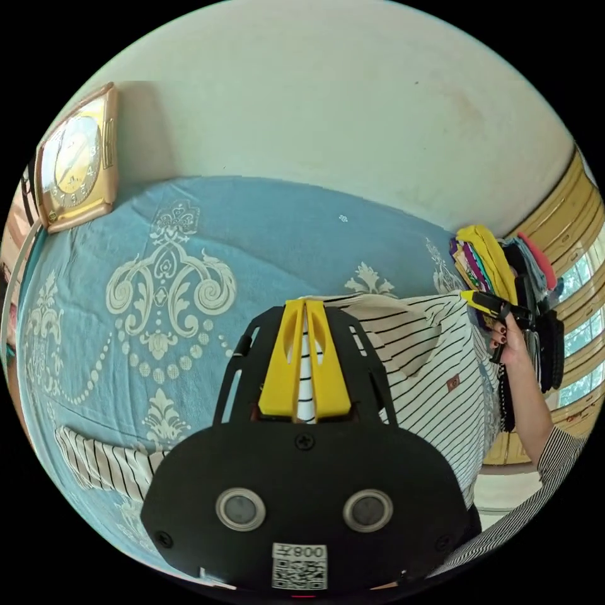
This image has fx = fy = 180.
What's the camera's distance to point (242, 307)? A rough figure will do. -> 15 in
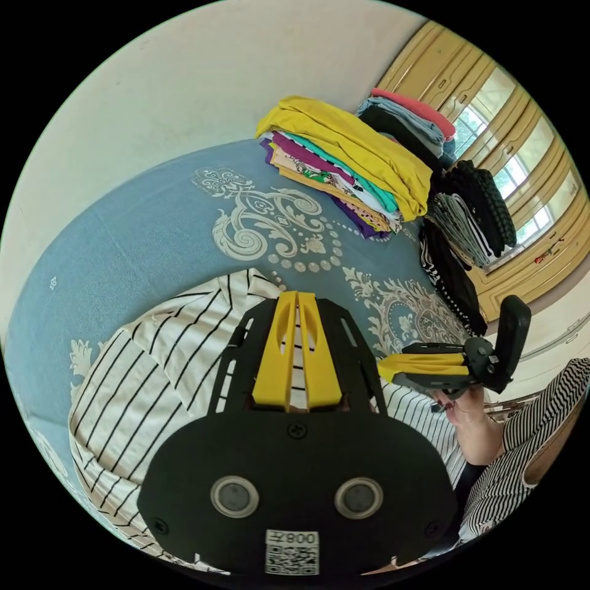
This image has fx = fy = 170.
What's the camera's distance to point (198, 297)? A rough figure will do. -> 11 in
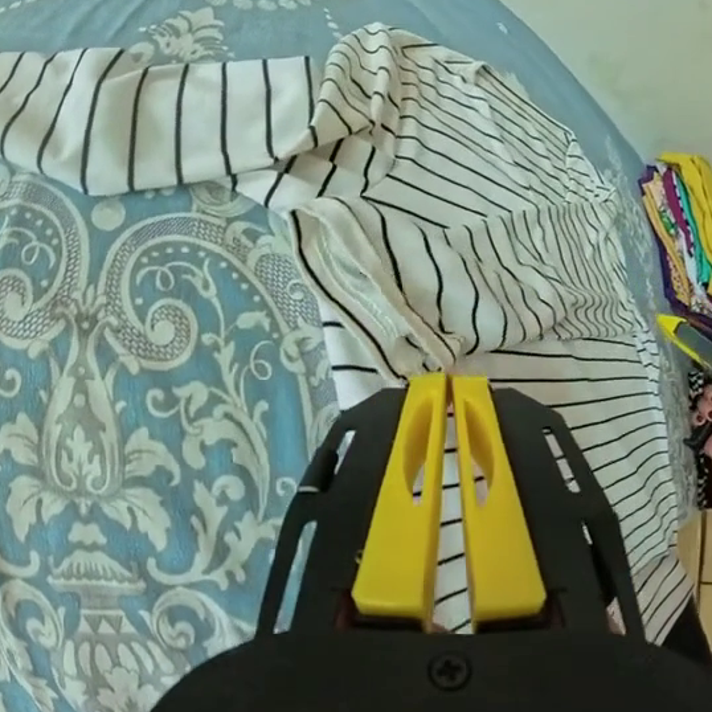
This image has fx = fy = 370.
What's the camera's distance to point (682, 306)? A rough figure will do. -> 37 in
